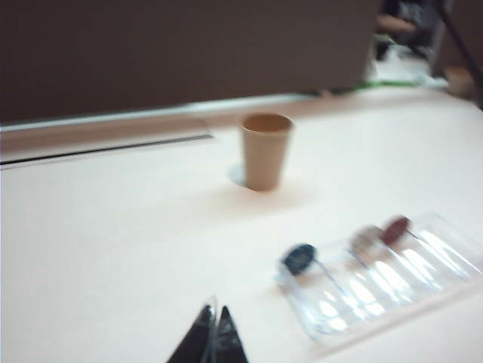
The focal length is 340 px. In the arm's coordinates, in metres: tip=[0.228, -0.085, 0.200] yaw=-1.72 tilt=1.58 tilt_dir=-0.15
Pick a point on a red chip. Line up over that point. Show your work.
Red chip: pixel (395, 231)
Going straight down, the gripper lands: below the picture
Offset right in the picture ≈ 0.161 m
Offset up in the picture ≈ 0.240 m
Picture right, in the arm's axes = (cos(yaw), sin(yaw)) = (cos(-1.72), sin(-1.72)) = (-0.149, -0.989)
Picture up, in the arm's axes = (-sin(yaw), cos(yaw)) = (0.989, -0.149)
Move = offset right * picture right + offset up * picture up = 0.161 * (-0.149, -0.989) + 0.240 * (0.989, -0.149) = (0.213, -0.195) m
Target = tip + move = (0.228, -0.085) + (0.213, -0.195) = (0.441, -0.280) m
Length of the move = sqrt(0.213^2 + (-0.195)^2) = 0.289 m
Already lined up (within 0.02 m)? 0.289 >= 0.02, so no
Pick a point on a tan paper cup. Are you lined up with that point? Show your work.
Tan paper cup: pixel (266, 143)
Going straight down, the gripper lands: below the picture
Offset right in the picture ≈ 0.027 m
Offset up in the picture ≈ 0.328 m
Picture right, in the arm's axes = (cos(yaw), sin(yaw)) = (cos(-1.72), sin(-1.72)) = (-0.149, -0.989)
Picture up, in the arm's axes = (-sin(yaw), cos(yaw)) = (0.989, -0.149)
Move = offset right * picture right + offset up * picture up = 0.027 * (-0.149, -0.989) + 0.328 * (0.989, -0.149) = (0.320, -0.076) m
Target = tip + move = (0.228, -0.085) + (0.320, -0.076) = (0.548, -0.161) m
Length of the move = sqrt(0.320^2 + (-0.076)^2) = 0.329 m
Lined up (within 0.02 m)? 0.329 >= 0.02, so no
